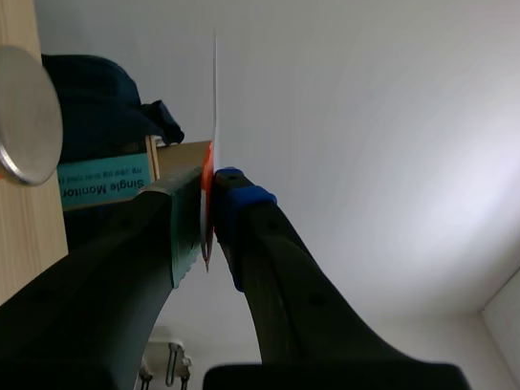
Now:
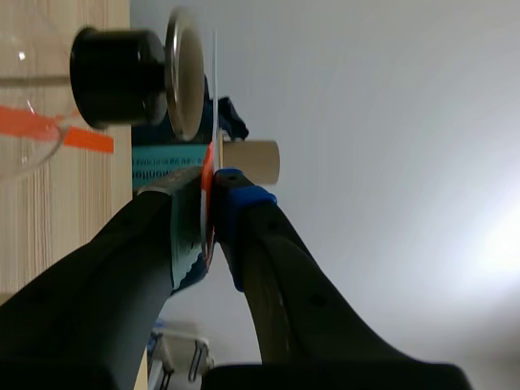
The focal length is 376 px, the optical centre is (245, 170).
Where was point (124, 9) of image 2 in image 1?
[29, 22]
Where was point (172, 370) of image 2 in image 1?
[150, 376]
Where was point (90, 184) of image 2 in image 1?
[6, 215]
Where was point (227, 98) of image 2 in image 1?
[158, 102]
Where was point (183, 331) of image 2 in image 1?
[154, 335]
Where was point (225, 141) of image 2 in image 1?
[159, 147]
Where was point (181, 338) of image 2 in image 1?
[153, 343]
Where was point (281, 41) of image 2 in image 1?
[212, 36]
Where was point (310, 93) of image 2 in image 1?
[248, 85]
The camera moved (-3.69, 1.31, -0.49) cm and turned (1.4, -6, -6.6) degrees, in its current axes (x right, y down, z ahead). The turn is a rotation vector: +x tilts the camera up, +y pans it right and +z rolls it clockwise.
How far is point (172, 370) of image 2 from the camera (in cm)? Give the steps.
In image 1: (150, 376)
Lens distortion: small
Corrected for the turn = (150, 376) rotated by (-1.4, 6, 6.6) degrees = (167, 373)
Disparity in x = 167 - 172 = -5 px, too small to triangulate
Depth by eye ≈ 226.4 cm
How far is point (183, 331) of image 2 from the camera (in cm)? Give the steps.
In image 1: (154, 335)
Lens distortion: small
Corrected for the turn = (154, 335) rotated by (-1.4, 6, 6.6) degrees = (175, 333)
Disparity in x = 175 - 183 = -8 px, too small to triangulate
Depth by eye ≈ 209.3 cm
